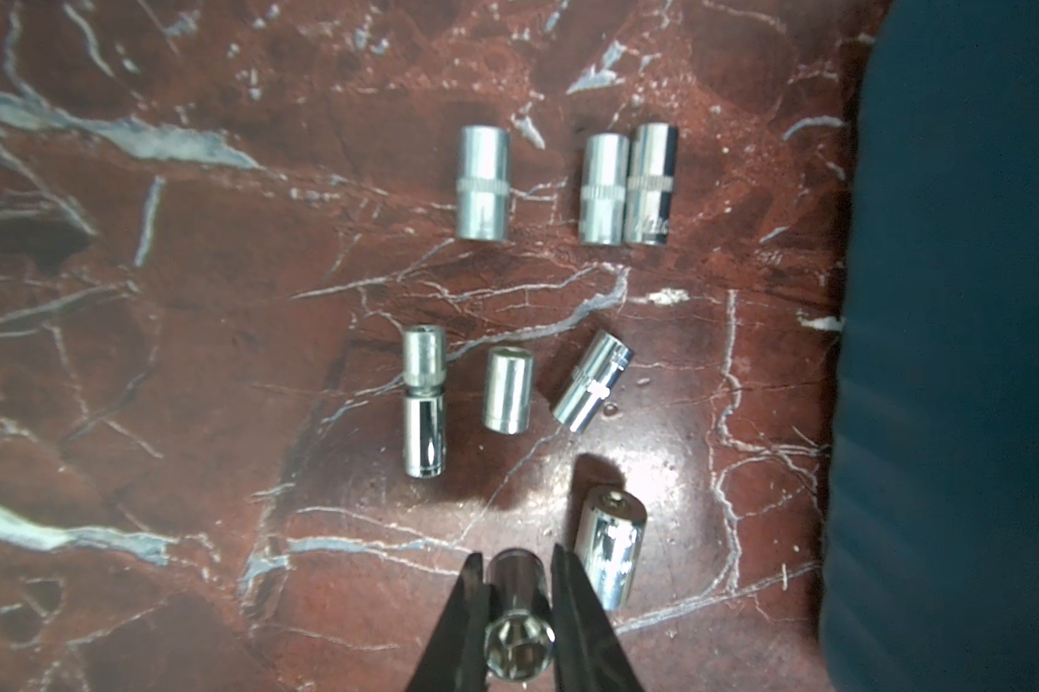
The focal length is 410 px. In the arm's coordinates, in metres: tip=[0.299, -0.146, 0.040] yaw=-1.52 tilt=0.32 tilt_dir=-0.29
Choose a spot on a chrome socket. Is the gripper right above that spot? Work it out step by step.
Chrome socket: pixel (611, 532)
Spot straight below the gripper: (521, 568)
Error right in the picture ≈ 0.025 m
Error up in the picture ≈ 0.001 m
Picture right, in the arm's axes = (cos(yaw), sin(yaw)) = (cos(-1.52), sin(-1.52)) = (0.051, -0.999)
Picture up, in the arm's axes = (-sin(yaw), cos(yaw)) = (0.999, 0.051)
Move = error right · picture right + error up · picture up = 0.025 · (0.051, -0.999) + 0.001 · (0.999, 0.051) = (0.002, -0.025) m
Goal = tip + move = (0.299, -0.146) + (0.002, -0.025) = (0.301, -0.171) m
Distance to move = √(0.002² + (-0.025)²) = 0.025 m
Lined up (within 0.02 m)? 0.025 ≥ 0.02, so no
